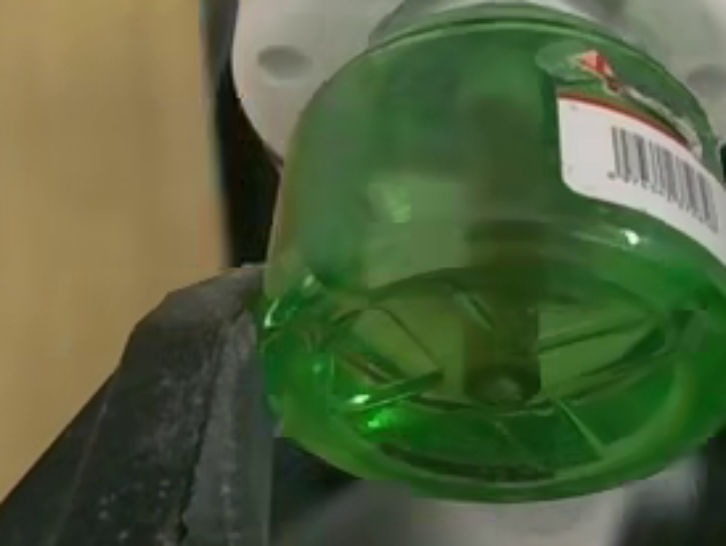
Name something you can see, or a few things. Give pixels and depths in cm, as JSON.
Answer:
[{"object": "barcode label", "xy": [650, 152], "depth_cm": 8.3}]

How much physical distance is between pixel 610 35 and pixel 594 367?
0.031m

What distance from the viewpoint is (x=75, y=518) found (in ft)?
0.213

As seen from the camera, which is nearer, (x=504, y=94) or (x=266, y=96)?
(x=504, y=94)

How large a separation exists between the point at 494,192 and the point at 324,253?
0.58 inches

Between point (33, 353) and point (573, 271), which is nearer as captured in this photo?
point (573, 271)

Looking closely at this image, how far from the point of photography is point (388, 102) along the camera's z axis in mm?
89

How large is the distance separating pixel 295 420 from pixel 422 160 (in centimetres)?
2.6

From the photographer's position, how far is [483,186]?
0.080 metres

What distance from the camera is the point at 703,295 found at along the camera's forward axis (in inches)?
3.11

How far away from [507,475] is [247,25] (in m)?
0.053

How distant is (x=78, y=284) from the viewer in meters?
0.383

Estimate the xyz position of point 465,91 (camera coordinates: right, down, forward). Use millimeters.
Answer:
(8, -15, 86)

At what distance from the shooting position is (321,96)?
9.6 cm

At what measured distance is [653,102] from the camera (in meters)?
0.087

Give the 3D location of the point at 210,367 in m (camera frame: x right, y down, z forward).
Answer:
(-0.011, 0.007, 0.080)

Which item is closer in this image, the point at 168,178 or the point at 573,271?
the point at 573,271

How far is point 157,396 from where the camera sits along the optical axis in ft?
0.248
